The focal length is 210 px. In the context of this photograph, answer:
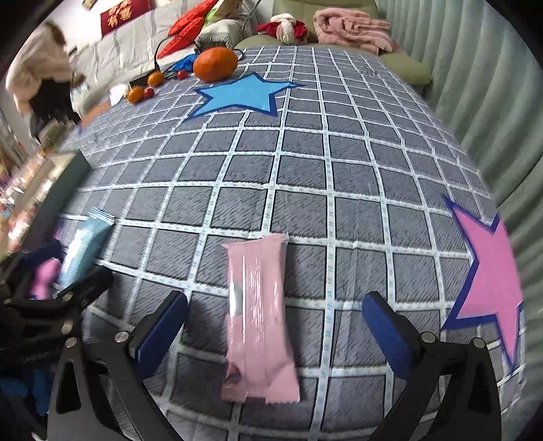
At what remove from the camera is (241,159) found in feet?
0.54

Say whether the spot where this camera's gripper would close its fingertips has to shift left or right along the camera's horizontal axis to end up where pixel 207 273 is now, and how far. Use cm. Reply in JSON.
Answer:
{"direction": "left", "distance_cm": 4.1}

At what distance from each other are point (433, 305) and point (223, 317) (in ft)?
0.43

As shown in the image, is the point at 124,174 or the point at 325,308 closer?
the point at 325,308

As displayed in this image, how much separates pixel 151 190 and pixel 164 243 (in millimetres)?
58

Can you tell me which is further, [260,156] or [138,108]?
[138,108]

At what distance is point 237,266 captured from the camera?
0.11 m

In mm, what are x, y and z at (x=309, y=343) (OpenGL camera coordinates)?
(19, -60, -98)

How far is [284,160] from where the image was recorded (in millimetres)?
162

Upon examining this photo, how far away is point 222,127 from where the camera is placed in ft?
0.63

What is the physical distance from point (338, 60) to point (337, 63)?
0.98 inches

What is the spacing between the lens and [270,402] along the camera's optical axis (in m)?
0.08

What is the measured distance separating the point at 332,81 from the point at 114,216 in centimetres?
33.5

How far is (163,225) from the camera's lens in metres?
0.14

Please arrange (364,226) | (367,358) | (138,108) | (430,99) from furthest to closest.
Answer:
(430,99) > (138,108) > (364,226) > (367,358)

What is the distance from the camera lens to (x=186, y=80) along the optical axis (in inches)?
11.67

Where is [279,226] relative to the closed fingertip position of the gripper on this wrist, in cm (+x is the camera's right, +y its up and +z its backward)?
(0.3, 4.0, -0.4)

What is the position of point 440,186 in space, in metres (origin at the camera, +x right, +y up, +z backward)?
(0.157, 0.042, -0.147)

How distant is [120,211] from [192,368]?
142 mm

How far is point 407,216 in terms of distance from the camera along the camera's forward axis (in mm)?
134

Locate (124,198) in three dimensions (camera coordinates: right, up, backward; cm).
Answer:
(-13.8, 3.0, -15.5)

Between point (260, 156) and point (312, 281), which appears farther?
point (260, 156)

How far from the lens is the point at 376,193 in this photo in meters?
0.14

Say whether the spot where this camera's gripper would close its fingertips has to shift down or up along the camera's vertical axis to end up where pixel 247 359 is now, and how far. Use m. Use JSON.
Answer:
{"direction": "down", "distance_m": 0.024}

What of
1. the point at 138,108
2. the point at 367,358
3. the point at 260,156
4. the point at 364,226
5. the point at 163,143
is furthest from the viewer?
the point at 138,108

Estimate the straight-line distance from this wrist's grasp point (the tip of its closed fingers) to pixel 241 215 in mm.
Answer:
53
